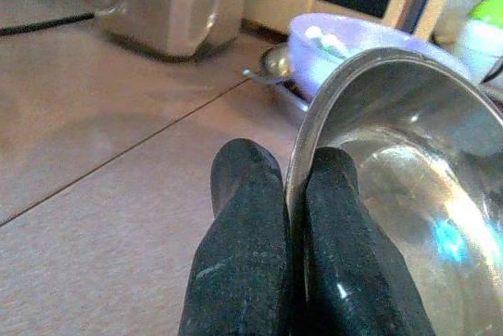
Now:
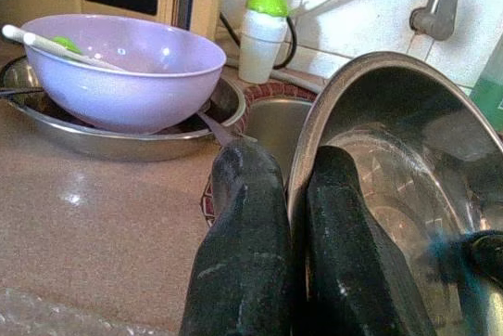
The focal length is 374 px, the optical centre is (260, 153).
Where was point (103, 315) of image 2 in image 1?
hidden
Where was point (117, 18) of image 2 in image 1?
[352, 19]
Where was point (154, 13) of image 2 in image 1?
[381, 16]
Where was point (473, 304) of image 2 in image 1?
out of view
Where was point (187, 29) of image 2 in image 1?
[411, 33]
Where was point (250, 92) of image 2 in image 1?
hidden
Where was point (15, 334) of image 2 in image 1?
hidden
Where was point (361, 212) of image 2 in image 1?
on the gripper
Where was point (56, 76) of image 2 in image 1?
[325, 70]
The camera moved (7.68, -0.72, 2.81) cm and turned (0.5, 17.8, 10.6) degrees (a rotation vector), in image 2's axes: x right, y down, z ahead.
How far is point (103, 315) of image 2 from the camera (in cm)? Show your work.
In image 1: hidden, so can't triangulate
Depth: about 15.2 cm
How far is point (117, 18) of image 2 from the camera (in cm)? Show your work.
In image 1: (352, 19)
Lens distortion: small
Corrected for the turn = (352, 19) rotated by (-0.5, -17.8, -10.6) degrees = (209, 21)
Shift in x = 209 - 117 = 92 px
Pixels from centre = 209 - 260 = -51 px
Depth = (focal length * move right - pixels from centre * move ahead) / shift = (374 * 7.68 - (-51) * 2.81) / 92 = (2872.32 - (-143.31)) / 92 = 3015.63 / 92 = 32.8 cm
